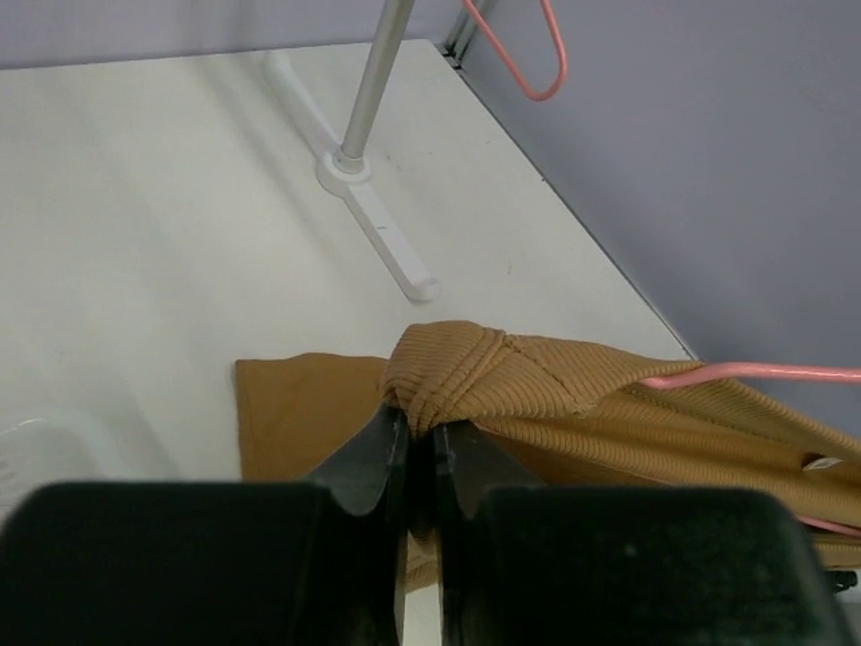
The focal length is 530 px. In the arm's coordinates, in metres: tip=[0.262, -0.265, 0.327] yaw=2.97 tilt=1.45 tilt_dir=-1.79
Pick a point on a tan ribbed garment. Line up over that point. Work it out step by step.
Tan ribbed garment: pixel (567, 404)
Spot straight below the gripper: (425, 395)
Gap right in the picture ≈ 0.022 m
Gap up in the picture ≈ -0.012 m
Picture right, in the arm's axes = (cos(yaw), sin(yaw)) = (cos(2.97), sin(2.97)) = (-0.985, 0.171)
Picture up, in the arm's axes = (-sin(yaw), cos(yaw)) = (-0.171, -0.985)
Move = gap right × picture right + gap up × picture up = 0.022 × (-0.985, 0.171) + (-0.012) × (-0.171, -0.985) = (-0.020, 0.016) m
Target = tip + move = (0.262, -0.265) + (-0.020, 0.016) = (0.242, -0.249) m
Distance to move = √((-0.020)² + 0.016²) = 0.026 m
Lined up before moving (within 0.02 m)? 0.026 ≥ 0.02, so no
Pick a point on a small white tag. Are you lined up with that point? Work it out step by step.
Small white tag: pixel (824, 463)
Spot straight below the gripper: (425, 395)
Gap right in the picture ≈ 0.130 m
Gap up in the picture ≈ -0.009 m
Picture right, in the arm's axes = (cos(yaw), sin(yaw)) = (cos(2.97), sin(2.97)) = (-0.985, 0.171)
Picture up, in the arm's axes = (-sin(yaw), cos(yaw)) = (-0.171, -0.985)
Move = gap right × picture right + gap up × picture up = 0.130 × (-0.985, 0.171) + (-0.009) × (-0.171, -0.985) = (-0.127, 0.031) m
Target = tip + move = (0.262, -0.265) + (-0.127, 0.031) = (0.135, -0.234) m
Distance to move = √((-0.127)² + 0.031²) = 0.131 m
Lined up (within 0.02 m)? 0.131 ≥ 0.02, so no
